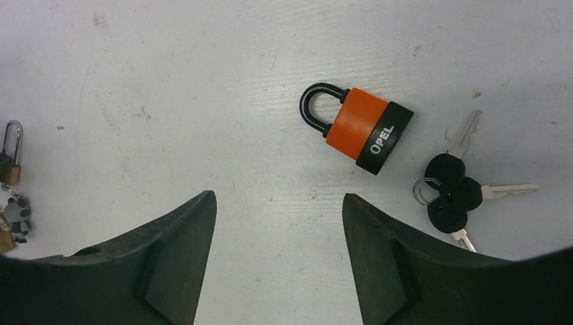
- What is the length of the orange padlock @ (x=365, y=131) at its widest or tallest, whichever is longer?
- 7.3 centimetres
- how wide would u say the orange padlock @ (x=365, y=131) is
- 4.0 centimetres
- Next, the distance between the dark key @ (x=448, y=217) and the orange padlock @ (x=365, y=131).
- 7.9 centimetres
